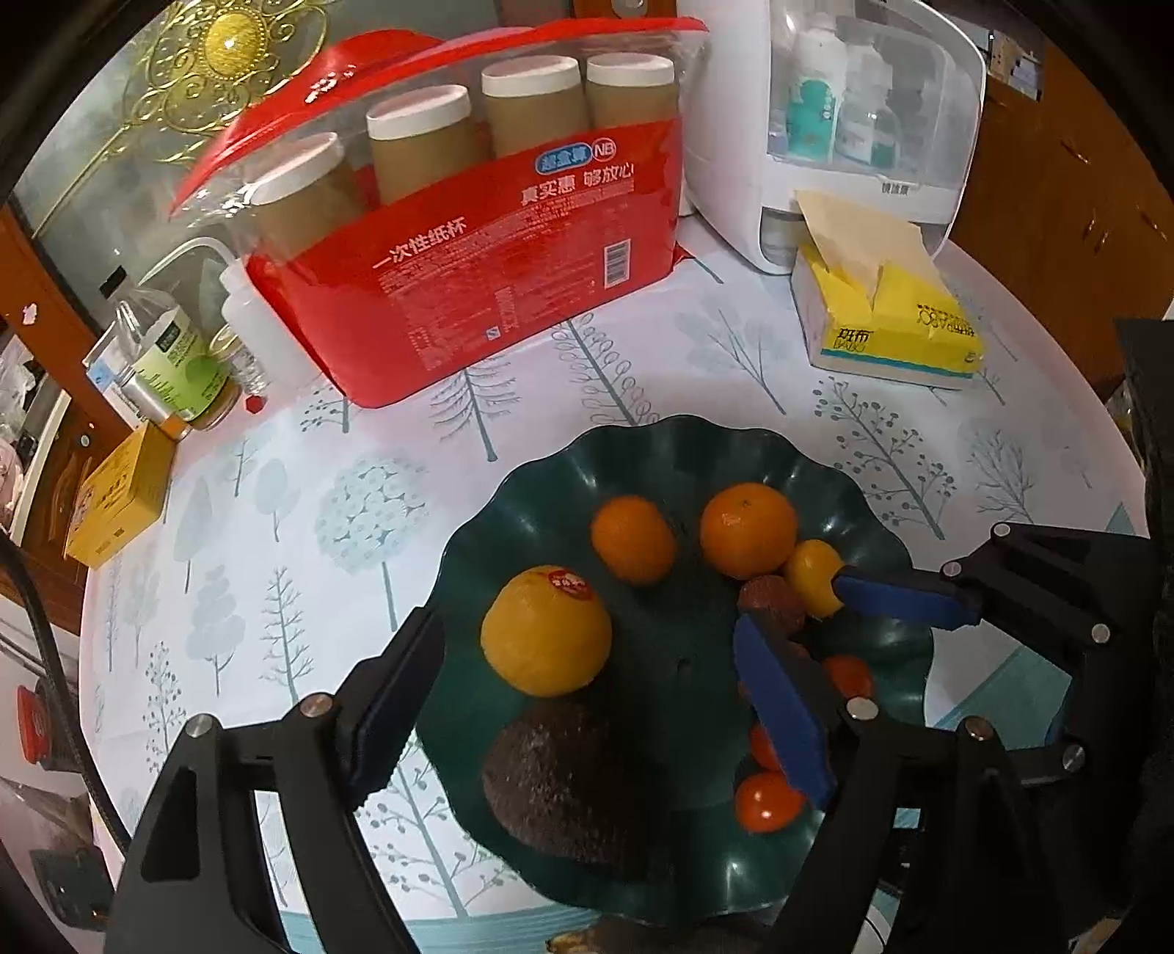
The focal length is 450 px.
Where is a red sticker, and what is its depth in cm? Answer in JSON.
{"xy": [570, 583], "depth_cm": 17.7}
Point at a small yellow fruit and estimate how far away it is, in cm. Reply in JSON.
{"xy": [815, 580], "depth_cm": 17.8}
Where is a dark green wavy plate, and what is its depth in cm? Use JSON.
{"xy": [661, 456], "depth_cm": 23.3}
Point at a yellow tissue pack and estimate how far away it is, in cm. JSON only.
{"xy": [888, 323], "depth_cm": 22.5}
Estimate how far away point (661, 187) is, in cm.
24.7
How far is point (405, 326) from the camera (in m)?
0.24
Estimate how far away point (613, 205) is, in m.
0.24
